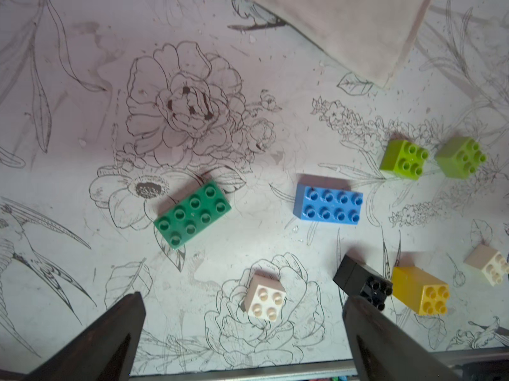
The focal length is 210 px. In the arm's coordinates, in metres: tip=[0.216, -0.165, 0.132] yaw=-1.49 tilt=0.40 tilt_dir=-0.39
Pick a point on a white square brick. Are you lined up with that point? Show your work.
White square brick: at (264, 299)
Where the gripper would land: (222, 226)
Error right in the image ≈ 0.038 m
Error up in the image ≈ -0.064 m
Image right, in the arm's axes = (cos(yaw), sin(yaw)) = (cos(-1.49), sin(-1.49)) = (0.081, -0.997)
Image up, in the arm's axes = (-sin(yaw), cos(yaw)) = (0.997, 0.081)
Move = error right × image right + error up × image up = 0.038 × (0.081, -0.997) + (-0.064) × (0.997, 0.081) = (-0.061, -0.043) m
New position = tip + move = (0.216, -0.165) + (-0.061, -0.043) = (0.155, -0.208) m
Length of the move = √((-0.061)² + (-0.043)²) = 0.075 m
Lined up (within 0.02 m)? 0.075 ≥ 0.02, so no
